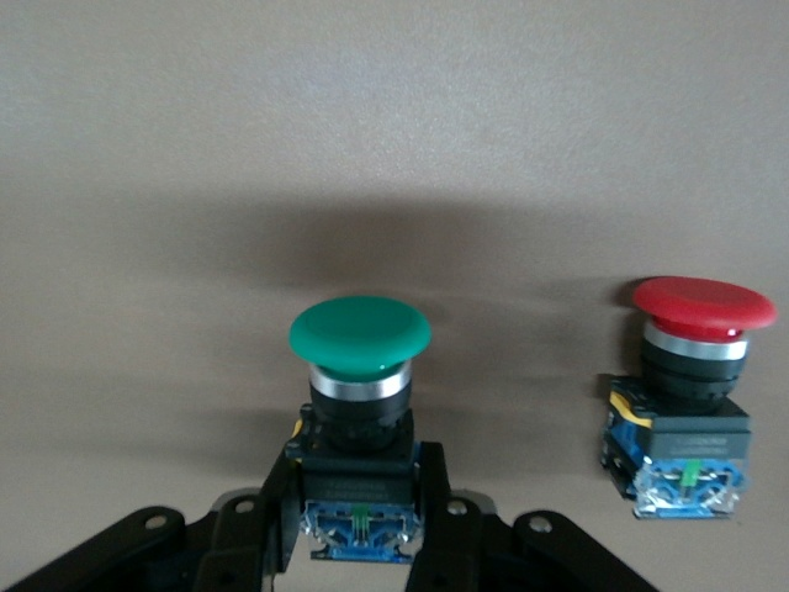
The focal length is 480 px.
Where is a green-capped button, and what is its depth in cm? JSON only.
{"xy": [354, 336], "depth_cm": 12.8}
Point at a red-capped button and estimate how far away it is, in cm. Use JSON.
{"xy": [697, 308], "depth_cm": 14.6}
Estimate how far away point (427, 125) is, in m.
0.158
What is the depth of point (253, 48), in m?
0.154
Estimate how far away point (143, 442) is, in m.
0.191
